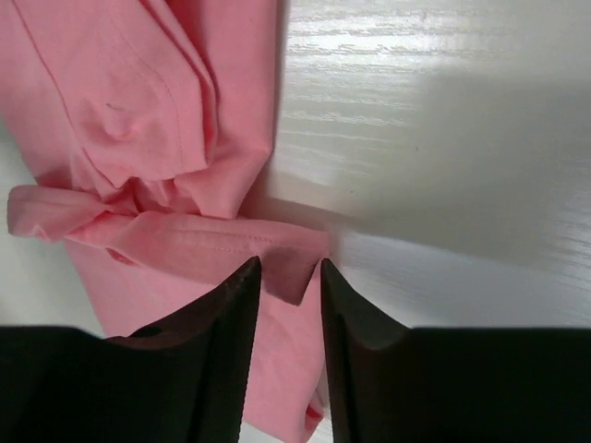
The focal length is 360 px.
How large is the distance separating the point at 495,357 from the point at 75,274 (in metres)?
0.377

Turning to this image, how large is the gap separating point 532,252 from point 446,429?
0.121 meters

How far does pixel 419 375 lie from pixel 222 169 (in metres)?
0.145

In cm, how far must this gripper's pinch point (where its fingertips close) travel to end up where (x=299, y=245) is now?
1.3

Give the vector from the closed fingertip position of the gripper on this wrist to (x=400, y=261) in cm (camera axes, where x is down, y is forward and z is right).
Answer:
(-0.1, 0.7, 4.7)

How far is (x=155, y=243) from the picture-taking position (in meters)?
0.186

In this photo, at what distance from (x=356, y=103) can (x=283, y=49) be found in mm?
35

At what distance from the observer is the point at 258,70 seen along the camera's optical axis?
139 millimetres

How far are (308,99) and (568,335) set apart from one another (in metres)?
0.124

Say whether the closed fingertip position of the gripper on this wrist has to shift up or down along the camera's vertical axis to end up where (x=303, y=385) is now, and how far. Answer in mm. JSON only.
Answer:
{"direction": "down", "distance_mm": 74}

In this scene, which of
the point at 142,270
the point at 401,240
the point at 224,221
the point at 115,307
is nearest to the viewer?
the point at 401,240

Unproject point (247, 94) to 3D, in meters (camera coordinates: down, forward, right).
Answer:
(-0.050, 0.146, -0.022)

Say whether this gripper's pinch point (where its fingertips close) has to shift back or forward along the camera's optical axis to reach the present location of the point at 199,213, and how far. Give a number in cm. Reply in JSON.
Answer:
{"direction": "forward", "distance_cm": 3.5}

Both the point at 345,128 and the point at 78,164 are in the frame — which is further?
the point at 78,164

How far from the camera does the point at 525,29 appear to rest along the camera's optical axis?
0.329 feet

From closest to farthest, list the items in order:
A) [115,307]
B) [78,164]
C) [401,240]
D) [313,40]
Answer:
[313,40]
[401,240]
[78,164]
[115,307]

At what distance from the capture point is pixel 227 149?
163mm

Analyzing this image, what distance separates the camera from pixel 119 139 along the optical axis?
18.0 centimetres

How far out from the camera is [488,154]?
120mm

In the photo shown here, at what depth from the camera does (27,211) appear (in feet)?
0.737

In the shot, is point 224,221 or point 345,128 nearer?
point 345,128

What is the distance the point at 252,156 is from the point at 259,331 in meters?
0.100

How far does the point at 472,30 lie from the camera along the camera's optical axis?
106mm

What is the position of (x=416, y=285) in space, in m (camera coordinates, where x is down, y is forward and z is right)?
(0.029, 0.157, 0.049)

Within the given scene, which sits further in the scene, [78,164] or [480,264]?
[78,164]

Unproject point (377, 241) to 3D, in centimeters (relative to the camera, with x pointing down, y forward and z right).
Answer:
(1.0, 15.7, 3.2)

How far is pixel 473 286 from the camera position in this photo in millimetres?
145
